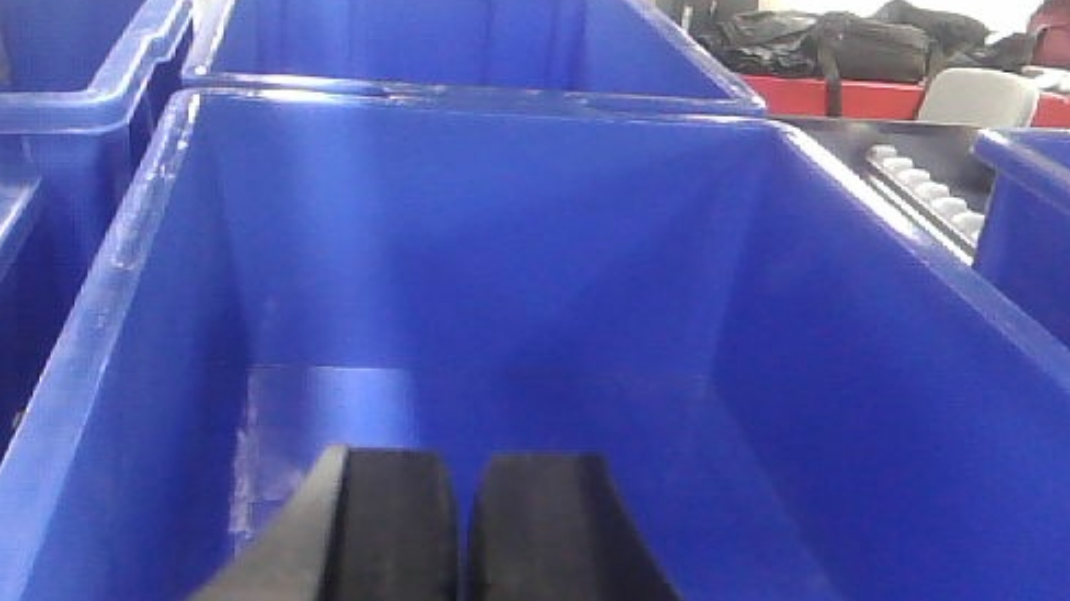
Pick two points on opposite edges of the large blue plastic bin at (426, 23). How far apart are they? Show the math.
Real size ~ 34.6 cm
Opposite edges: (210, 11), (687, 38)
Size in pixels = sqrt((687 - 210)**2 + (38 - 11)**2) = 478 px
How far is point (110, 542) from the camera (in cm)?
34.8
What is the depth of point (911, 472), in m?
0.460
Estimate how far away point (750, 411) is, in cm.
61.7
